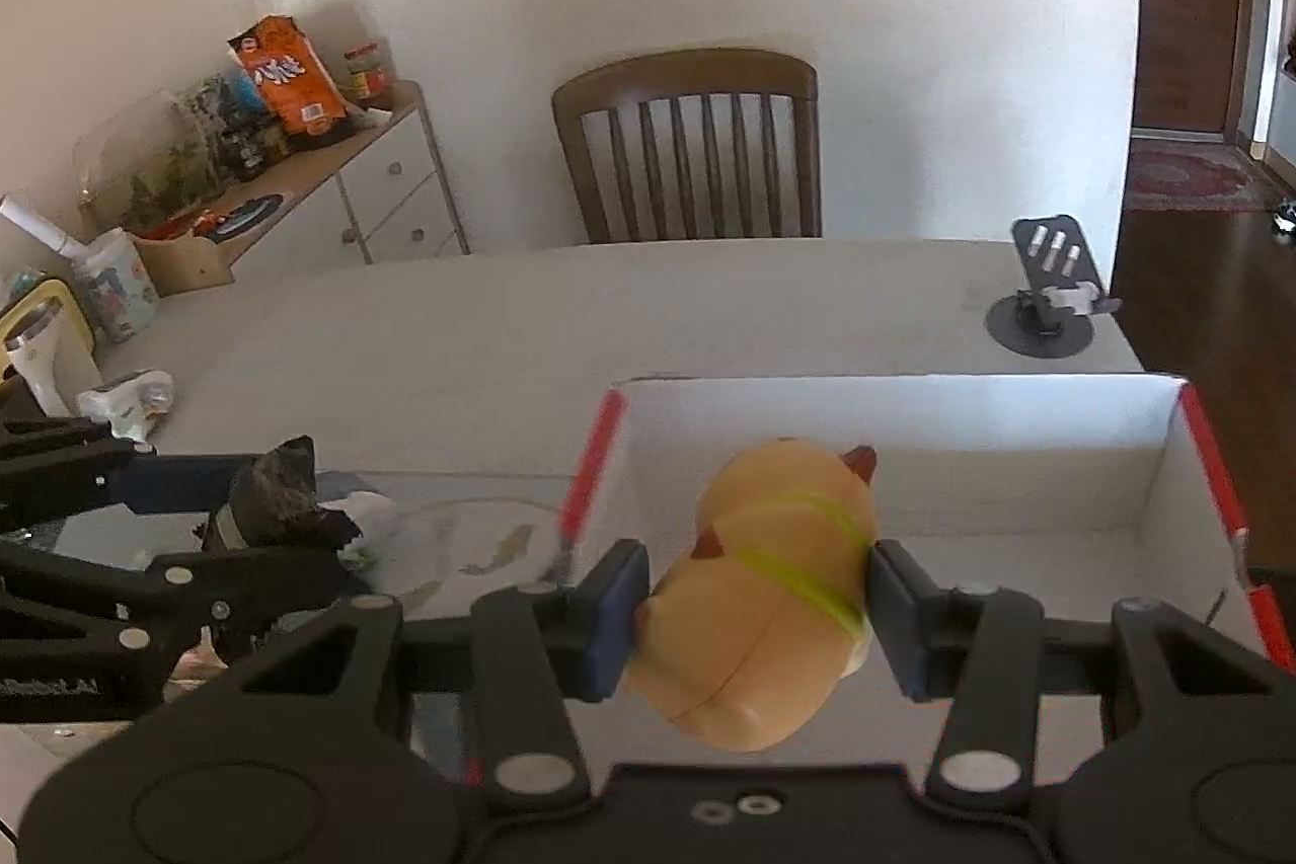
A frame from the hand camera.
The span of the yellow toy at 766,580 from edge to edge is 3.7 centimeters.
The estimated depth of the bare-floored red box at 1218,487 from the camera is 27.0 centimeters.
